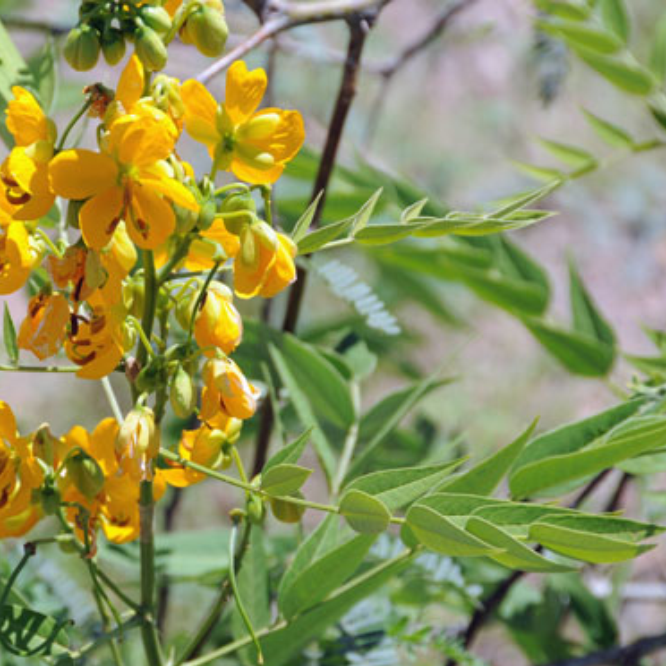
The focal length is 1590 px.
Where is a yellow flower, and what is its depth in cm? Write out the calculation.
Position in the image: (126, 181)
Edges: (88, 246), (163, 113)
Apparent size = √((163 - 88)² + (246 - 113)²) = 153 px
Actual size ≈ 2.8 cm
Distance from the camera = focal length · actual size / apparent size = 1590 · 2.8 / 153 = 29.1 cm
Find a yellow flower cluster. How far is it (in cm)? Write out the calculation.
Position in the image: (120, 278)
Edges: (67, 525), (212, 9)
Apparent size = √((212 - 67)² + (525 - 9)²) = 536 px
Actual size ≈ 10.3 cm
Distance from the camera = focal length · actual size / apparent size = 1590 · 10.3 / 536 = 30.6 cm
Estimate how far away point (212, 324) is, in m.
0.305
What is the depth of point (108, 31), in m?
0.311
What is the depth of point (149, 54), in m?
0.301
